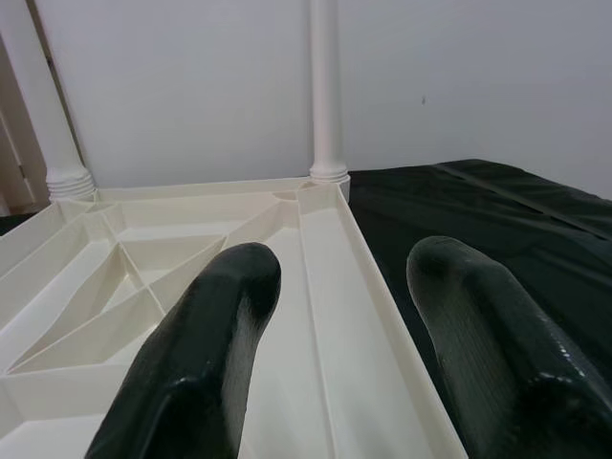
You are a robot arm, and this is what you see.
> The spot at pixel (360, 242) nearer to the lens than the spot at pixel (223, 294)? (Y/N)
N.
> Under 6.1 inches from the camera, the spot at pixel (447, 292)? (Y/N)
Y.
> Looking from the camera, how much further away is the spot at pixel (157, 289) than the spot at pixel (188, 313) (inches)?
8.0 inches.
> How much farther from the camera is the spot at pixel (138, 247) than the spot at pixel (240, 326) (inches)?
9.7 inches.
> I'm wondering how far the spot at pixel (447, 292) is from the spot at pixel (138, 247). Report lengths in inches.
11.3 inches.
